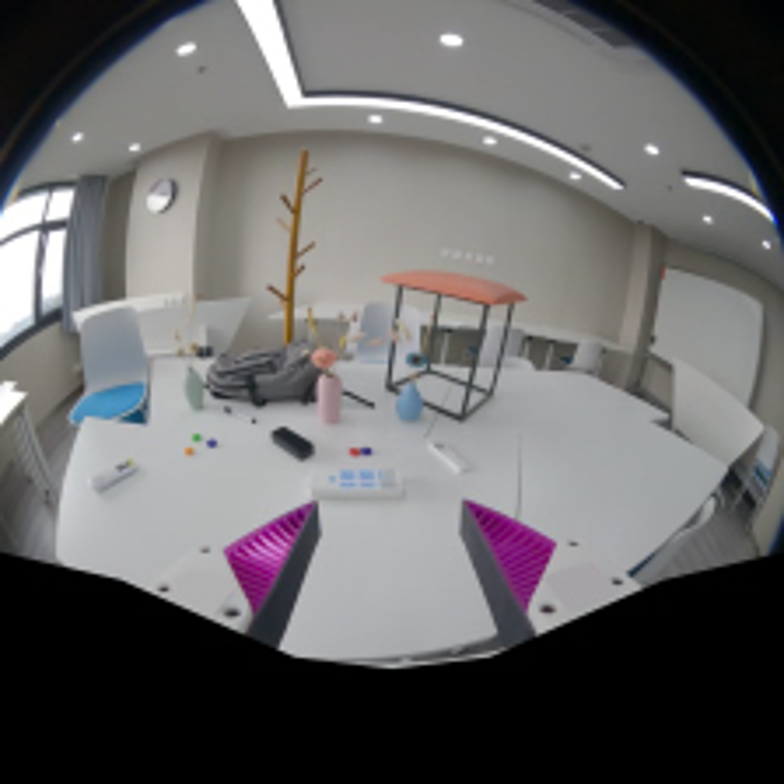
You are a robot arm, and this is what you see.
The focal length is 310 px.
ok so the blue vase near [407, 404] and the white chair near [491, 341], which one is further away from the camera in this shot The white chair is deeper.
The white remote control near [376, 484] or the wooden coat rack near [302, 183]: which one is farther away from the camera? The wooden coat rack is further away.
